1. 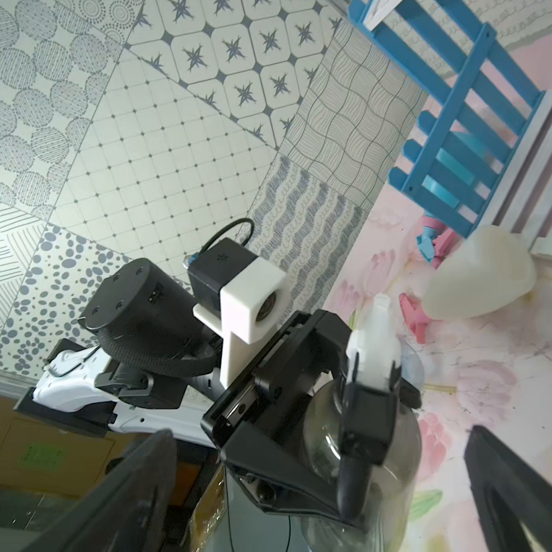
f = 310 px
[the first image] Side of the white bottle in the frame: right.
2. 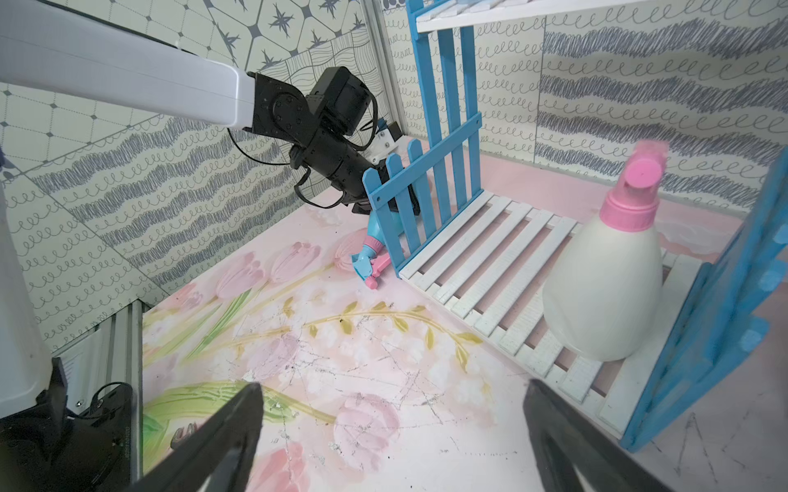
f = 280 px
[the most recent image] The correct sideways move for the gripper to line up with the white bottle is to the right.
